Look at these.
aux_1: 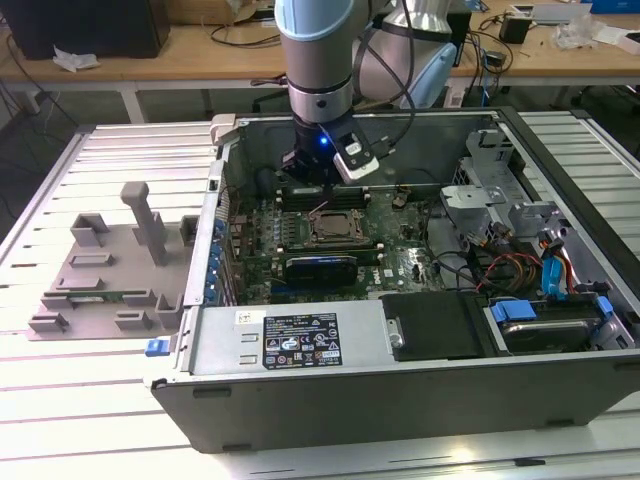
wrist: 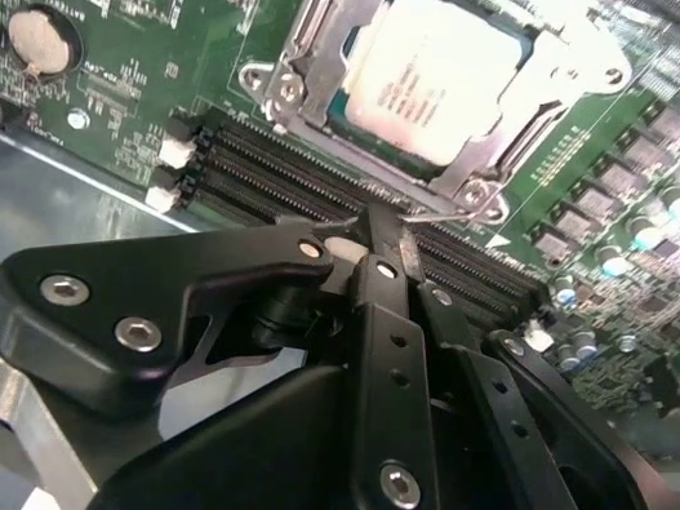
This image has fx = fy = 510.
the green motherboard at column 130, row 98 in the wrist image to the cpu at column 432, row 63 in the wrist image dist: 106 millimetres
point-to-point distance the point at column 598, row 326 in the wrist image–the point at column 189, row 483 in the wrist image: 192 millimetres
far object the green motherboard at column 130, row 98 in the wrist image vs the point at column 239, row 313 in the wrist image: The green motherboard at column 130, row 98 in the wrist image
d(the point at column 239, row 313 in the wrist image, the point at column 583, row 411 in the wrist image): 76 millimetres
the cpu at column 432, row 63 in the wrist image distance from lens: 150 millimetres
